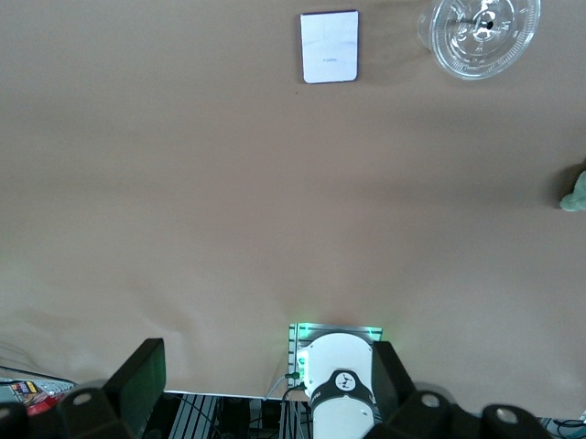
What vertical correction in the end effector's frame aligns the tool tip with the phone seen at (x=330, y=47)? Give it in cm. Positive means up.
25.8

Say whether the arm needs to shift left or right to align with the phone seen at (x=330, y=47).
right

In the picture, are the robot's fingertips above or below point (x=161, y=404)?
above

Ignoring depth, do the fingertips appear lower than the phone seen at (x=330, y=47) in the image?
yes

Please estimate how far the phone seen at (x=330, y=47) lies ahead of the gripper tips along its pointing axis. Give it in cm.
34.8

